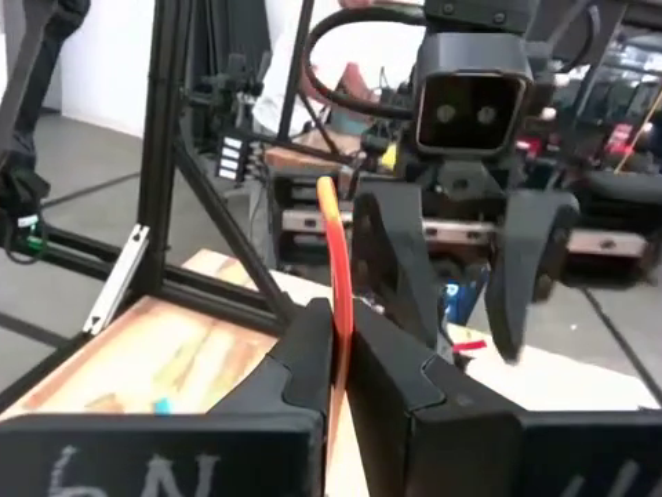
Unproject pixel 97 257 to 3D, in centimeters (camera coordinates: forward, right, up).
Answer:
(67.9, -36.7, -1.4)

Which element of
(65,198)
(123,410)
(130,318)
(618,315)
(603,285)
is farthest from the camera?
(618,315)

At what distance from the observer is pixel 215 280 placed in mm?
673

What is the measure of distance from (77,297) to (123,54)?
2.778 meters

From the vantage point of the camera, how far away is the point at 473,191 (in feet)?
0.718

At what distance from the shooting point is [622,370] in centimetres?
251.0

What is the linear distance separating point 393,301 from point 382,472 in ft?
0.369

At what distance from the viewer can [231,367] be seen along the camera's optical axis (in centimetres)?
55.1

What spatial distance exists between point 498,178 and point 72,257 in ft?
2.167

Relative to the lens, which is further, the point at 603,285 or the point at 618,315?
the point at 618,315

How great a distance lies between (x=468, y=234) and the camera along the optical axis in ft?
0.723

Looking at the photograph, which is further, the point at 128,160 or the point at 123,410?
the point at 128,160

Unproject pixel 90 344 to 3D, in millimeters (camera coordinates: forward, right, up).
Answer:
(523, -291, -116)

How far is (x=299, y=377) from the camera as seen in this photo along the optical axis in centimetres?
6.8

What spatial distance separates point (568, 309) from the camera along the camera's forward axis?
3085 mm

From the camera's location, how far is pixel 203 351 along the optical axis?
22.26 inches

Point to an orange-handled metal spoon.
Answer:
(334, 256)

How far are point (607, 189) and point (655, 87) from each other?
15.973 feet
